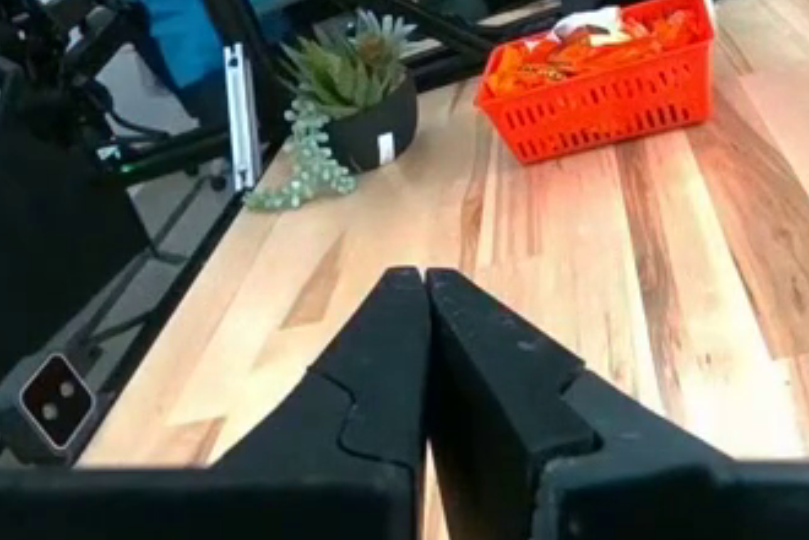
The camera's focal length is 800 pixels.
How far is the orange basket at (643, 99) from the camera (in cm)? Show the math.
Real span: about 14.1 cm
Edge pixels: (488, 117), (709, 51)
Apparent span = sqrt((709 - 488)^2 + (117 - 51)^2) = 231 px
Distance from the camera = focal length * real span / apparent span = 800 * 14.1 / 231 = 48.8 cm
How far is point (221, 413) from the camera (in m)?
0.434
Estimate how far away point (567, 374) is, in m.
0.074
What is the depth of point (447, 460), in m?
0.089
